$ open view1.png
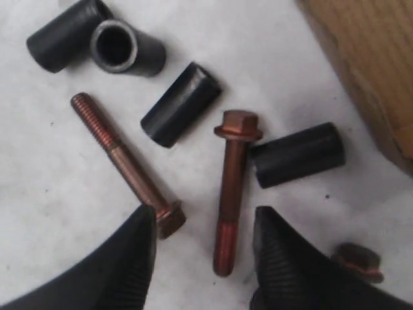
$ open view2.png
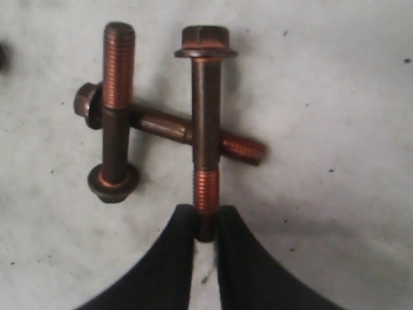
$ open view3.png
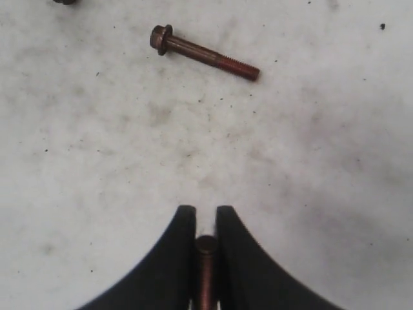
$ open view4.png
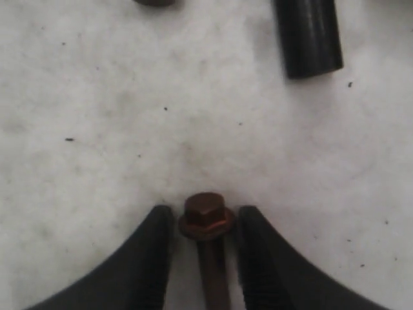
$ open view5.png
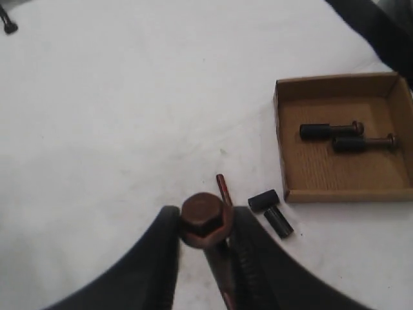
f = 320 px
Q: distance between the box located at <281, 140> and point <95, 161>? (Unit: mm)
250mm

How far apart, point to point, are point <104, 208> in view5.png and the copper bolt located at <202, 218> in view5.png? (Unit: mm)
324mm

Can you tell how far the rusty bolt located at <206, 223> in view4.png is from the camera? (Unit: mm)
104mm

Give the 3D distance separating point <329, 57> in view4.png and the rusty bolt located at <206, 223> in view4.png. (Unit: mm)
66mm

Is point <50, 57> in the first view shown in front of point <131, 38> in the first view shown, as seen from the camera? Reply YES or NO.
NO

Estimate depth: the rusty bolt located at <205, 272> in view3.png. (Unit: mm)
90mm

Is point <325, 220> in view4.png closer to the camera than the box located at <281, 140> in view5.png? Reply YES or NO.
YES

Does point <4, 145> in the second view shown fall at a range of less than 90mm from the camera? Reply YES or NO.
NO

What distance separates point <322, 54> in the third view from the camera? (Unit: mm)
204mm

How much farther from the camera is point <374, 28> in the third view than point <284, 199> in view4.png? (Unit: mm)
78mm

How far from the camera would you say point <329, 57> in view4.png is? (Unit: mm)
98mm

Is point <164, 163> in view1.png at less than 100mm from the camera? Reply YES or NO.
NO

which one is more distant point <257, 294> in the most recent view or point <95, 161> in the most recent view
point <95, 161> in the most recent view

